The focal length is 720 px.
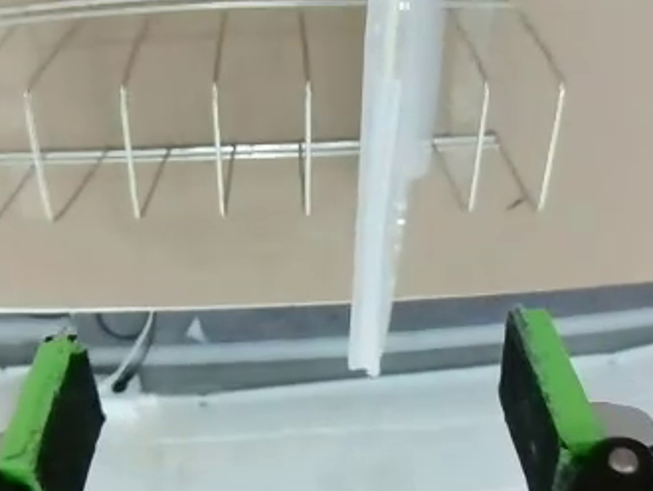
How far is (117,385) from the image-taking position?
5.721 ft

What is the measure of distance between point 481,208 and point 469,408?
4.293 feet

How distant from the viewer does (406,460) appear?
155.3 cm

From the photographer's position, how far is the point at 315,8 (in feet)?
1.18

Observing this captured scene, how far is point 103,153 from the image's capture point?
0.40m

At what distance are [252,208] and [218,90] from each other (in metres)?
0.08

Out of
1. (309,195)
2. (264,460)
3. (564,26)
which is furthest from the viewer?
(264,460)

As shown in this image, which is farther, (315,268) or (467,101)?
(315,268)

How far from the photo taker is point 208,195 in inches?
16.43

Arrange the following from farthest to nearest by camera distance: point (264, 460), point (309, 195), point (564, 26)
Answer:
point (264, 460), point (309, 195), point (564, 26)

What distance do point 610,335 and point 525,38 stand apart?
61.43 inches

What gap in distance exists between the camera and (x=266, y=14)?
1.179ft

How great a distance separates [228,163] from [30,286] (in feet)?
0.55

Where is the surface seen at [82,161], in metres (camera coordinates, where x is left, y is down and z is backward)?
(0.142, -0.047, -0.399)

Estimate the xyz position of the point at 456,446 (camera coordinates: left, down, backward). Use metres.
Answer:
(-0.291, 0.456, -1.568)

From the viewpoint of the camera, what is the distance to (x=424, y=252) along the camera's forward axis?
0.44 metres

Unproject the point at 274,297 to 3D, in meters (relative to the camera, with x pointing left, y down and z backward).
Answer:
(0.034, 0.034, -0.460)

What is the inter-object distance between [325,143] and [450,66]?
82 mm

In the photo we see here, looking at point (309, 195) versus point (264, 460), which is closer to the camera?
point (309, 195)

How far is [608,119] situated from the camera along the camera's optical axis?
393mm

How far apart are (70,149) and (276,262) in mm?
143

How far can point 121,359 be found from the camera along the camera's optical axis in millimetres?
1727

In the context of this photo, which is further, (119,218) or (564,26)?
(119,218)
